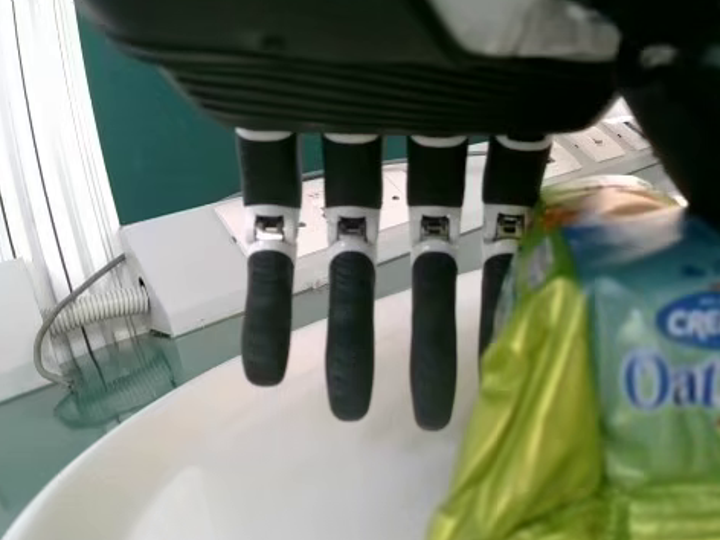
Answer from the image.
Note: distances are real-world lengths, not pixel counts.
Estimate the distance that separates point (142, 273) and point (26, 58).
Answer: 21.2 cm
Estimate the distance that separates point (40, 69) and point (67, 12).
Answer: 5.9 cm
Estimate the distance that separates point (5, 106) and point (31, 159).
Answer: 5.0 cm
Guess how far point (26, 58) is from the lens.
Answer: 44.0 cm
Is point (31, 159) nearer than 18 cm to the camera or not?
Answer: No
Depth estimate for point (40, 69), please.
Answer: 44.6 cm
